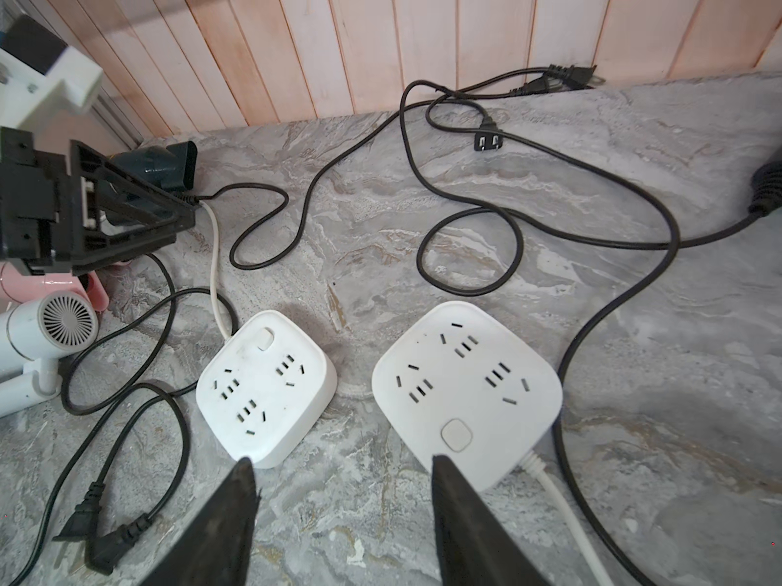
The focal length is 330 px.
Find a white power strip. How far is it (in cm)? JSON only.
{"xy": [265, 389], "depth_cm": 25.4}
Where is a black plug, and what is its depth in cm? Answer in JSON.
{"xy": [105, 550], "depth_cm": 23.9}
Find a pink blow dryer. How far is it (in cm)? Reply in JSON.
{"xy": [14, 287], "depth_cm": 39.8}
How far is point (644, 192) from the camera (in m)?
0.270
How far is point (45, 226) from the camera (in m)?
0.191
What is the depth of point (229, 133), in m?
0.553
